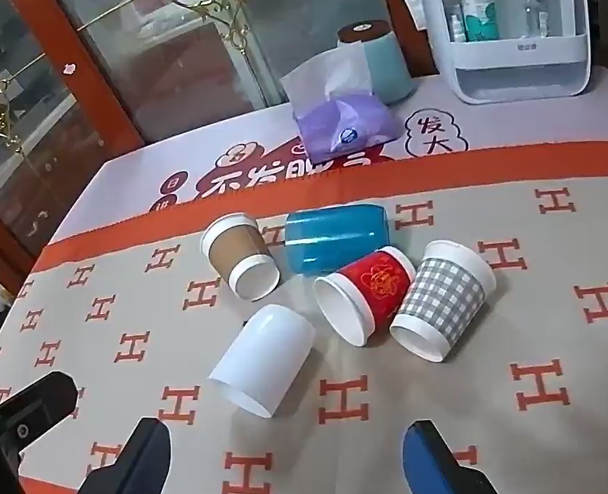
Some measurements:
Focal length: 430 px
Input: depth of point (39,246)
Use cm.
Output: ~148.8 centimetres
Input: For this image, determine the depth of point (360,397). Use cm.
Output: ~37.5 centimetres
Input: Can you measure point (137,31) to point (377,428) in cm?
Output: ~90.2 centimetres
